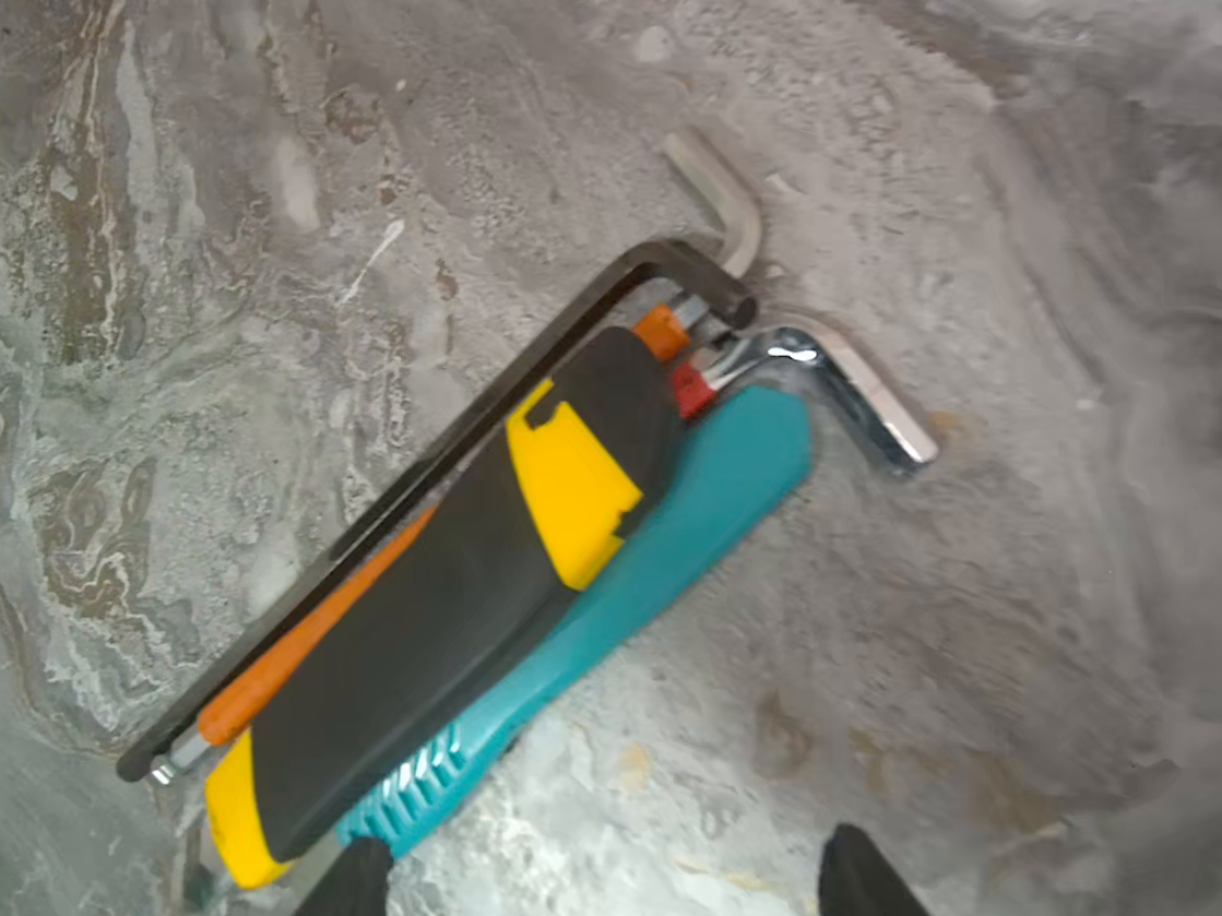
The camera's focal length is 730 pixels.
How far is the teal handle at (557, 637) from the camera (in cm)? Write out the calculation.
True span ≈ 14.3 cm
Endpoints: (344, 843), (802, 402)
Span in the image = √((802 − 344)² + (843 − 402)²) = 636 px
Distance from the camera = focal length × true span / span in the image = 730 × 14.3 / 636 = 16.4 cm
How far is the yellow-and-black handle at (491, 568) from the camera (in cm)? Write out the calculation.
True span ≈ 14.0 cm
Endpoints: (232, 873), (661, 369)
Span in the image = √((661 − 232)² + (873 − 369)²) = 662 px
Distance from the camera = focal length × true span / span in the image = 730 × 14.0 / 662 = 15.4 cm
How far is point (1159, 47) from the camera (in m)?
0.16
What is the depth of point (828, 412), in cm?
17.1
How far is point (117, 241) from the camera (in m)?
0.24
